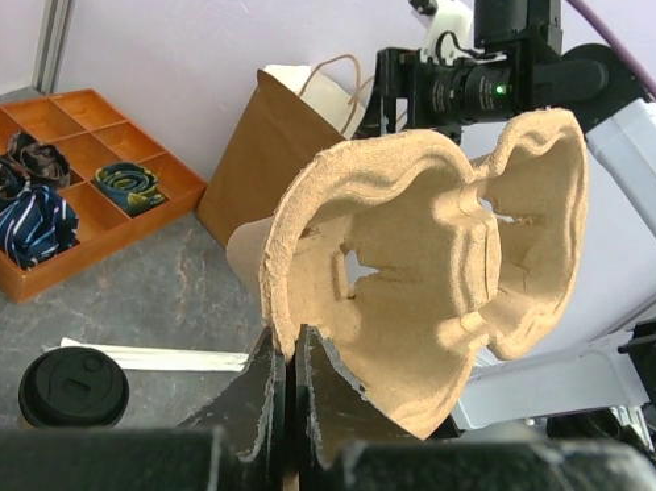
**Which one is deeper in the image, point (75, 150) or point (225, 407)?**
Point (75, 150).

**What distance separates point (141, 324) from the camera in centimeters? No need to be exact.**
62 centimeters.

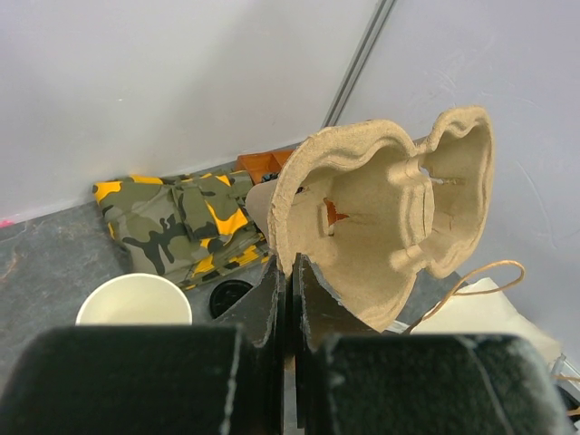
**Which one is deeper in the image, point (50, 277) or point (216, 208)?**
Point (216, 208).

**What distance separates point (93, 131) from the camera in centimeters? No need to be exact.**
58 centimeters.

